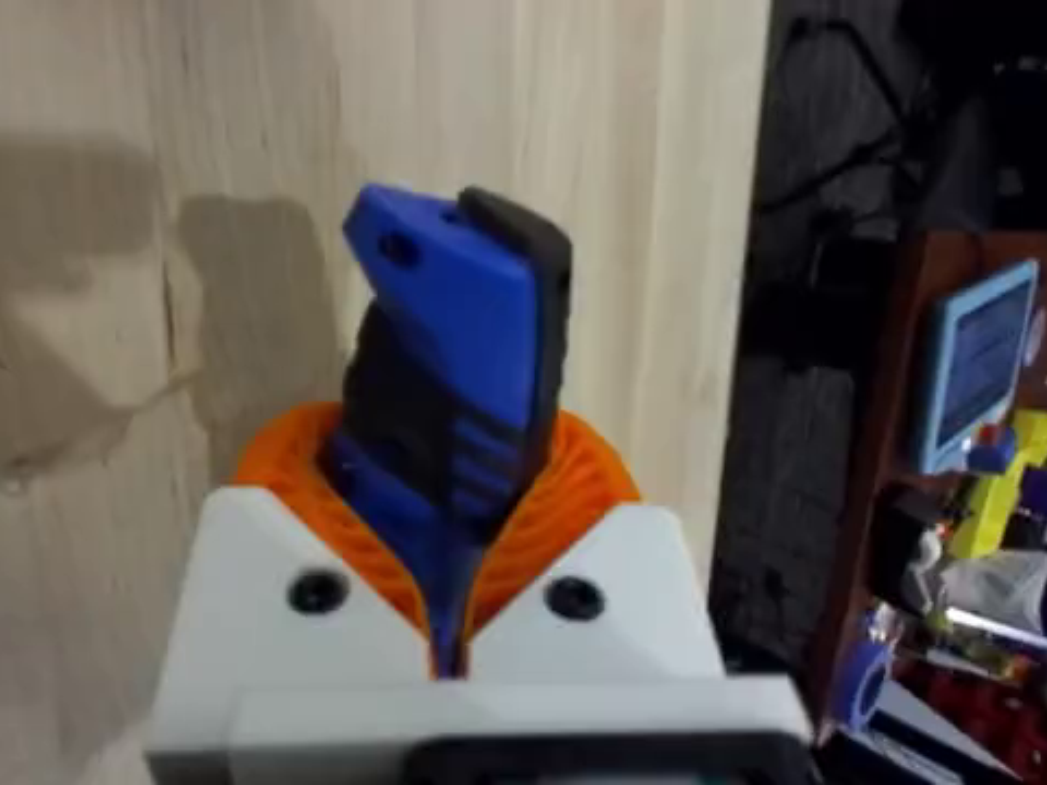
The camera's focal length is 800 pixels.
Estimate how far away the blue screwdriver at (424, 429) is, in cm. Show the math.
Physical size: about 4.4 cm
Edge pixels: (341, 421), (550, 441)
Size in pixels = sqrt((550 - 341)^2 + (441 - 421)^2) = 210 px
Depth = focal length * physical size / size in pixels = 800 * 4.4 / 210 = 16.8 cm
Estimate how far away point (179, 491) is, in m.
0.242
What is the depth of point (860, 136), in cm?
229.7
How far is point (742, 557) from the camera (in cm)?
254.2
